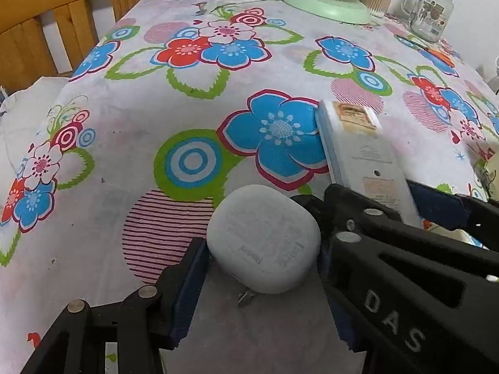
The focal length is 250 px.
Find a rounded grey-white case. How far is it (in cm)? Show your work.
Location: (264, 239)
Edges: (218, 206), (308, 271)
Span in pixels = √((308 - 218)² + (271 - 206)²) = 111 px
Physical span ≈ 4.9 cm
Depth = focal length · physical span / span in pixels = 250 · 4.9 / 111 = 11.0 cm
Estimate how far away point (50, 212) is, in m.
0.122
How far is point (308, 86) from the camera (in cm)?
21.5
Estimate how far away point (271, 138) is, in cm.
17.4
